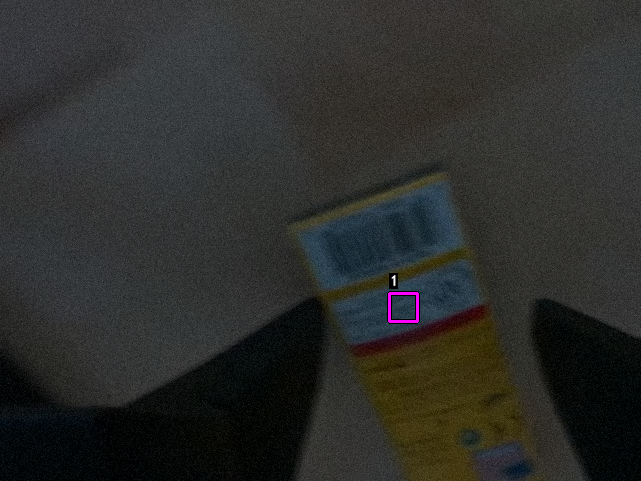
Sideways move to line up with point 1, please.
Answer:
left: 0.6 centimetres
